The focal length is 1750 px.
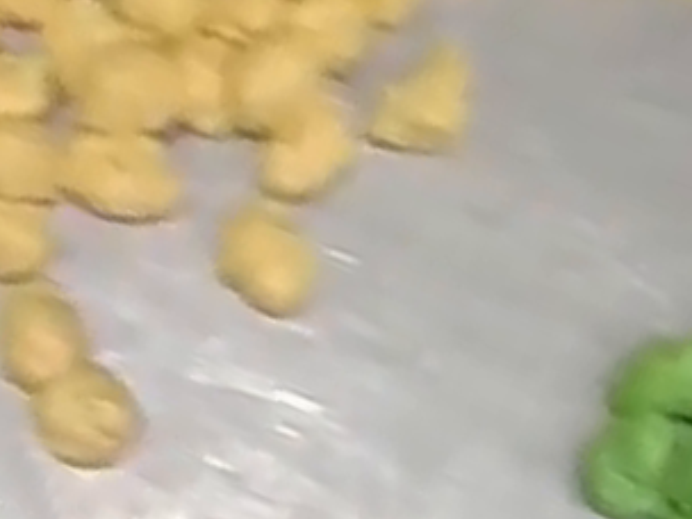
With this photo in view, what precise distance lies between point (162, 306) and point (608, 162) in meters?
0.156

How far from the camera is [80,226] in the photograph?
0.559m

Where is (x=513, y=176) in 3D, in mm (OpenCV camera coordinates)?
(55, -27, 587)

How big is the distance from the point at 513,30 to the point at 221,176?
112mm

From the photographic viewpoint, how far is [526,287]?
0.569 metres

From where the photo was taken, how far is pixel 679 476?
52.6 cm

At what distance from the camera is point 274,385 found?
55.2 centimetres

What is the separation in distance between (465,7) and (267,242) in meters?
0.111

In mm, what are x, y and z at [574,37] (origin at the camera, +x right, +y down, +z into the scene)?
(76, -74, 599)

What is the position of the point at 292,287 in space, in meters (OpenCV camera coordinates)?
(-0.017, 0.009, 0.556)

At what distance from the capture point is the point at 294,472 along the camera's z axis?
21.40 inches

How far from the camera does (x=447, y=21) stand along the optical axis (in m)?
0.597

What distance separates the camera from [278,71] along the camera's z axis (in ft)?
1.850

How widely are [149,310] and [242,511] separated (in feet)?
0.233

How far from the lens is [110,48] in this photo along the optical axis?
0.561 metres

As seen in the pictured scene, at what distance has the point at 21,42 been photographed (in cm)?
58.2

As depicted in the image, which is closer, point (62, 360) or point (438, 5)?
point (62, 360)

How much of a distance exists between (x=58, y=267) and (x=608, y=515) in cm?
18.8

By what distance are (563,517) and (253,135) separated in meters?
0.155
